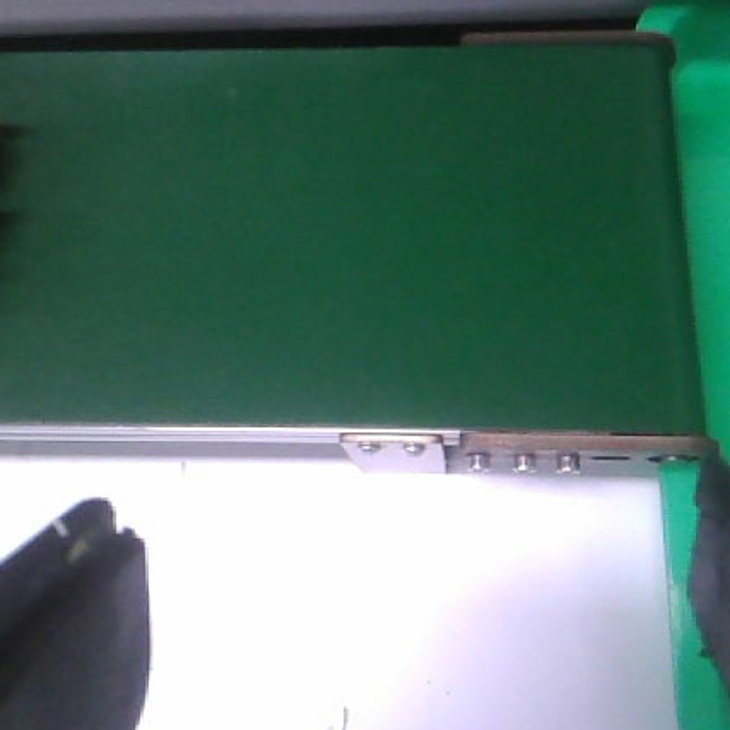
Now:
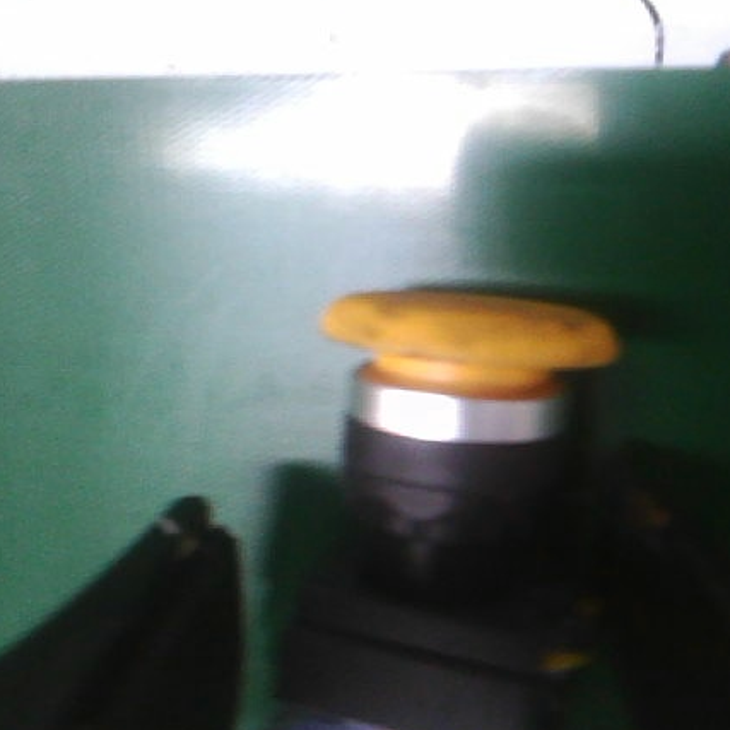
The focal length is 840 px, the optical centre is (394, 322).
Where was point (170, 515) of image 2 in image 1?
on the gripper
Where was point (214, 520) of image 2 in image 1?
on the gripper
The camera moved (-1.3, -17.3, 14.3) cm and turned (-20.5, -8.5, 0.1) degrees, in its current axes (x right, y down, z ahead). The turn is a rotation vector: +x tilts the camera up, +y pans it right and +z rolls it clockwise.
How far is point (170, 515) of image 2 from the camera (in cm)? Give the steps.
Same point in image 1: it moves with the camera, so can't triangulate
Depth ≈ 10.5 cm
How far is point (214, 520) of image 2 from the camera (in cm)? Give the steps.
Same point in image 1: it moves with the camera, so can't triangulate
Depth ≈ 10.2 cm
